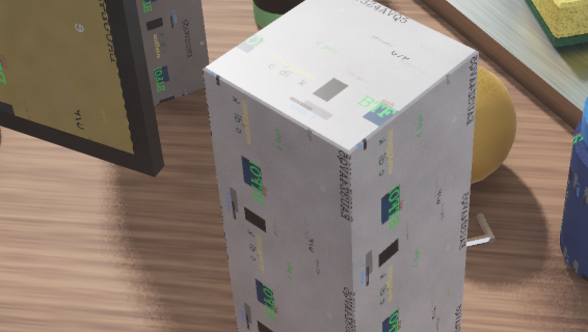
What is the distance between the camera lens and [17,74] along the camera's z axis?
1.717ft

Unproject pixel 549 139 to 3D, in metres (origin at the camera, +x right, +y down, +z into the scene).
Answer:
(0.145, -0.015, 0.677)

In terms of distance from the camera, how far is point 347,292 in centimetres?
42.6

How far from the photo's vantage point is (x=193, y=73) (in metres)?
0.71

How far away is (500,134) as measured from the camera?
0.62m

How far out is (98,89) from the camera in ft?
1.65

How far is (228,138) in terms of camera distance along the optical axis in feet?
1.40

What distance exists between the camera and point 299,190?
41.1 cm

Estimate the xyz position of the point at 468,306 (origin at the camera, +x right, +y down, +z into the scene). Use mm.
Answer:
(86, 70, 592)

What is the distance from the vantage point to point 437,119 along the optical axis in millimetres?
412

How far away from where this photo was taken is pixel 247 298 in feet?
1.60
